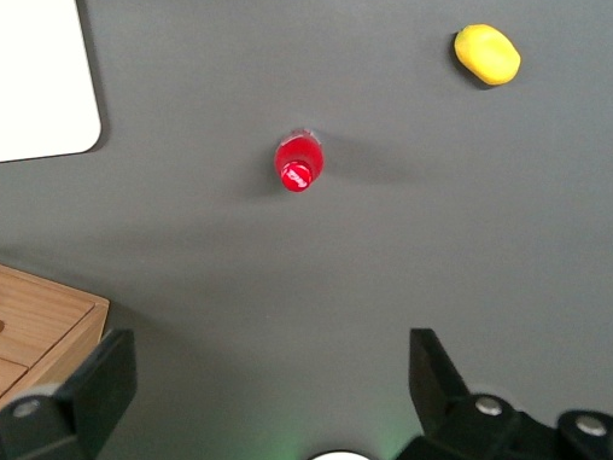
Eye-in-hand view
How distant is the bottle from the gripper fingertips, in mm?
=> The distance separating the bottle from the fingertips is 318 mm.
